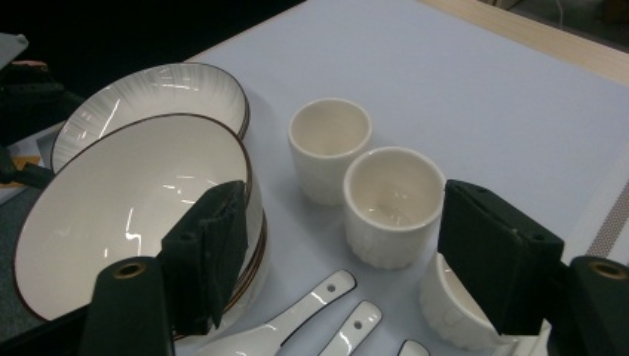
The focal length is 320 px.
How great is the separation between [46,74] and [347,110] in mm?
324

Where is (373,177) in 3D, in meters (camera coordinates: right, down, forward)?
(0.042, -0.001, 0.229)

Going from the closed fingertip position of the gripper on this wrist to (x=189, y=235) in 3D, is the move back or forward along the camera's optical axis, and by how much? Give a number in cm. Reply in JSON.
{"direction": "back", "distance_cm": 4.6}

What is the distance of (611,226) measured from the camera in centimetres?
24.2

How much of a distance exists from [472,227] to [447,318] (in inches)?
4.64

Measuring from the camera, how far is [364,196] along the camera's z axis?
9.38 inches

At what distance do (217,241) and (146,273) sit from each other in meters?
0.015

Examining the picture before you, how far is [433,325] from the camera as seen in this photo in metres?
0.203

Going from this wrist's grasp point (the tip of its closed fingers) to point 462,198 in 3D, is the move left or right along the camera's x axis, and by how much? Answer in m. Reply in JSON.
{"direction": "right", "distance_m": 0.031}

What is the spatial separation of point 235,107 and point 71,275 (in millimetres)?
200

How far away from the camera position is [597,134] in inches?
11.54

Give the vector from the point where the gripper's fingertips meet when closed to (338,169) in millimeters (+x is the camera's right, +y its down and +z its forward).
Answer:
(9, -12, 114)

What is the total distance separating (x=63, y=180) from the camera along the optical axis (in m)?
0.175

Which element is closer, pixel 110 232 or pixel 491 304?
pixel 491 304

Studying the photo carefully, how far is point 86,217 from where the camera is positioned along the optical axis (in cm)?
18.5

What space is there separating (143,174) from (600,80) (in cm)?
43.6

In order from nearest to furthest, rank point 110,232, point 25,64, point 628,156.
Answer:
point 110,232
point 628,156
point 25,64

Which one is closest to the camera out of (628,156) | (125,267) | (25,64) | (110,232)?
(125,267)

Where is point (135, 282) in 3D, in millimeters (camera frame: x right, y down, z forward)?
(-34, 20, 61)

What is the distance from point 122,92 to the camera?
0.343 m

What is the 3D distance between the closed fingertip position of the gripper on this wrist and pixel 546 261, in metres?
0.062

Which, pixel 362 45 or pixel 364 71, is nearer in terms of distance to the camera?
pixel 364 71

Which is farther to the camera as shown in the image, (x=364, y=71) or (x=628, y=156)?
(x=364, y=71)

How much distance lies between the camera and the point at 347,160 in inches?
8.69

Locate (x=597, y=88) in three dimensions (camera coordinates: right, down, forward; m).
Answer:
(0.288, -0.092, 0.326)

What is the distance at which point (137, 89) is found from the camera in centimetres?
34.8
